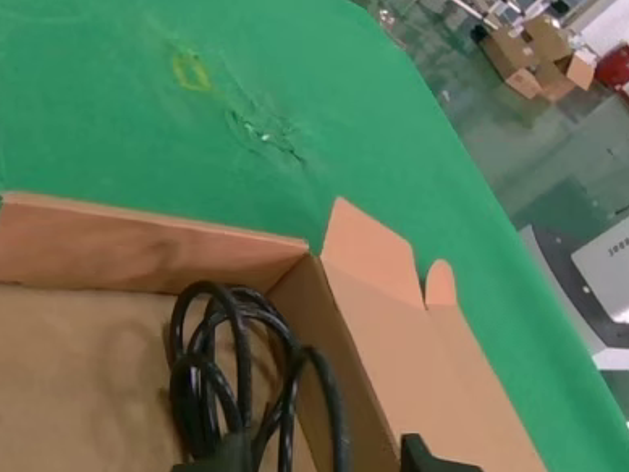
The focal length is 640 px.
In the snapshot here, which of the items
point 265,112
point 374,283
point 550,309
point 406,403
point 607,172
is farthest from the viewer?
point 607,172

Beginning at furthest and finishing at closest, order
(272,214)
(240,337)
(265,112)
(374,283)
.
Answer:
(265,112) → (272,214) → (374,283) → (240,337)

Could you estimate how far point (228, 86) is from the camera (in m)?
0.517

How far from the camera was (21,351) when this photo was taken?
264 millimetres

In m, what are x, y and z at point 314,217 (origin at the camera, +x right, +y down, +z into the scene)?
(-0.001, -0.014, 0.486)

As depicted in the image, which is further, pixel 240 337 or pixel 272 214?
pixel 272 214

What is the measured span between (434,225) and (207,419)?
38.7 centimetres

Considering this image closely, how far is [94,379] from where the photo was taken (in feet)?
0.920

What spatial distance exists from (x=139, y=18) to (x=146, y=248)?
0.890 ft

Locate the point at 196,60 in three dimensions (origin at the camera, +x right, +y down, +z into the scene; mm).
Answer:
(-97, -143, 510)

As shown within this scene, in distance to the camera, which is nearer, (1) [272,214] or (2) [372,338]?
(2) [372,338]

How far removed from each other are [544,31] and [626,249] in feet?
9.834

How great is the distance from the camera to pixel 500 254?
2.206 ft

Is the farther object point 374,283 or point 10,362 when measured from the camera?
point 374,283

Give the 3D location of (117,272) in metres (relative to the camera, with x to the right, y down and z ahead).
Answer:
(-0.096, 0.018, 0.303)

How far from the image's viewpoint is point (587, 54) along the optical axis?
16.200 ft

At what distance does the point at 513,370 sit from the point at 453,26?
449.3 centimetres

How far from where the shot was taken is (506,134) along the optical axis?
149.65 inches

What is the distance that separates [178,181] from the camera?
406 mm

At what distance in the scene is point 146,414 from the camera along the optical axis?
287mm

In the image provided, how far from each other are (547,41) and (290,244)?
192.49 inches

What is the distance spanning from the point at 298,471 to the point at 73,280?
14.9cm

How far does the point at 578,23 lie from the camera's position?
19.712 ft
